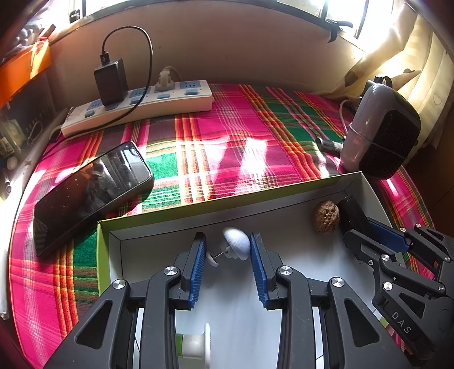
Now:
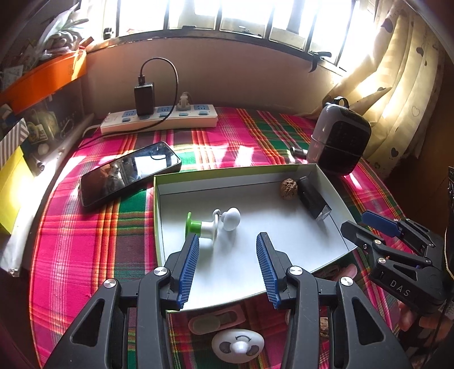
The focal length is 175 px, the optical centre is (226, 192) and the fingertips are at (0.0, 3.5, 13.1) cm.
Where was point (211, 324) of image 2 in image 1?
out of view
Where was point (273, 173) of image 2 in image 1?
[302, 192]
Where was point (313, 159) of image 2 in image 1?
[352, 159]
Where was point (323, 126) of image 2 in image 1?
[369, 115]
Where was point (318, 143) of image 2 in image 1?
[359, 139]
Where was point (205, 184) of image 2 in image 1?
[191, 221]
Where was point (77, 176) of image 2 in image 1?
[34, 202]
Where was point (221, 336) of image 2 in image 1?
out of view
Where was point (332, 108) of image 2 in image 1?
[381, 91]
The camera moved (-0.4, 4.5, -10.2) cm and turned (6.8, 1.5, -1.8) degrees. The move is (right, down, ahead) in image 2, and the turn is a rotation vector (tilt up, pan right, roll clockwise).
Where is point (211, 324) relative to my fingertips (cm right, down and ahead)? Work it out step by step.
Match in image 1: out of view, so can't triangulate
Depth by eye ≈ 11.2 cm
Right of the camera ≈ -1.2 cm
Down from the camera ≈ 10.6 cm
Offset = (right, down, depth) − fingertips = (-1.2, 10.6, 11.2) − (0.0, 3.5, 13.1) = (-1.2, 7.1, -1.9) cm
Between the fingers? no
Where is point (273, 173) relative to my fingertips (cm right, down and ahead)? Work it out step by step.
Match in image 1: (302, 192)
Lens distortion: small
With the camera's turn undone = (302, 192) rotated by (-6.8, -1.5, 1.8) degrees = (297, 215)
Disparity in y = 215 − 173 = 42 px
Pixels from centre = 215 − 192 = 23 px
Depth = (focal length × move down − pixels from centre × move ahead) ÷ disparity = (175 × 4.5 − 23 × (-10.2)) ÷ 42 = (787.5 − (-234.6)) ÷ 42 = 1022.1 ÷ 42 = 24.3 cm
Right of the camera ≈ 6.6 cm
Down from the camera ≈ -2.8 cm
Offset = (right, down, depth) − fingertips = (6.6, -2.8, 24.3) − (0.0, 3.5, 13.1) = (6.6, -6.3, 11.2) cm
Between the fingers? no
